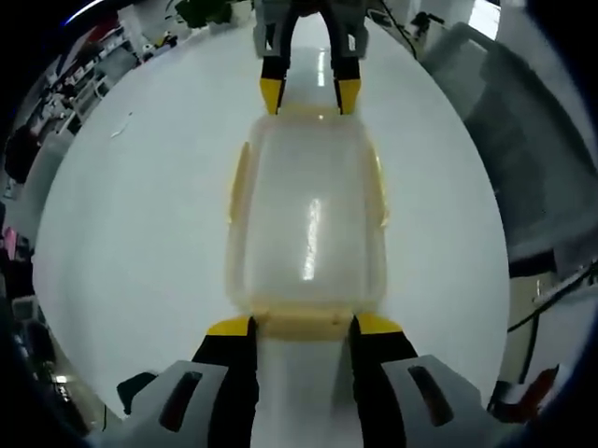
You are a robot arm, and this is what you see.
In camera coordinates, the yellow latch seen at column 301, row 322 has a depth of 11.4 cm.
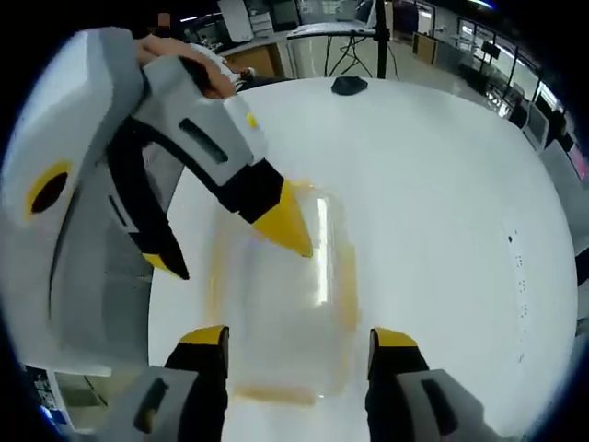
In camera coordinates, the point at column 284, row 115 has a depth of 33.8 cm.
